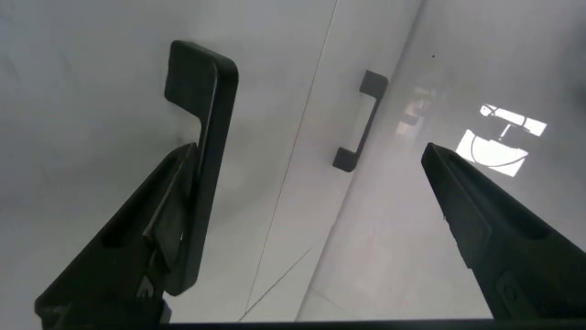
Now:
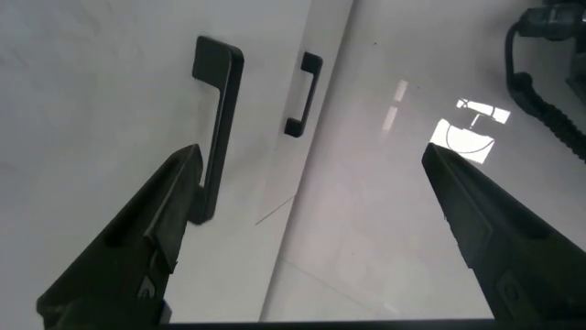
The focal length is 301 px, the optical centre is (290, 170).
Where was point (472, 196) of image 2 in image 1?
on the gripper
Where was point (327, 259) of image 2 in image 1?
[353, 290]
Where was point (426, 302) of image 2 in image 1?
out of view
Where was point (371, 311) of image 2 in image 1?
out of view
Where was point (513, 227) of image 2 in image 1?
on the gripper
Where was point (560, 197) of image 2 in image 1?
out of view
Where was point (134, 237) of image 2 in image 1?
on the gripper
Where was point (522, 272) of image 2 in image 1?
on the gripper
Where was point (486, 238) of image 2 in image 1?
on the gripper
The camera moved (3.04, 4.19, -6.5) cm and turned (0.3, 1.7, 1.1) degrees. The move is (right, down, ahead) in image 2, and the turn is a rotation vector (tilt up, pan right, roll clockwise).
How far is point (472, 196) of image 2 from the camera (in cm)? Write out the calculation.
In image 1: it moves with the camera, so can't triangulate
Depth ≈ 9.2 cm
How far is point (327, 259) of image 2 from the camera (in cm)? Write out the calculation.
In image 1: (353, 290)
Lens distortion: small
With the camera's turn undone = (353, 290) rotated by (-0.3, -1.7, -1.1) degrees = (346, 290)
Disparity in y = 290 − 259 = 31 px
Pixels from centre = 290 − 170 = 120 px
Depth = (focal length × move down − pixels from centre × move ahead) / disparity = (301 × 4.19 − 120 × (-6.5)) / 31 = (1261.19 − (-780)) / 31 = 2041.19 / 31 = 65.8 cm
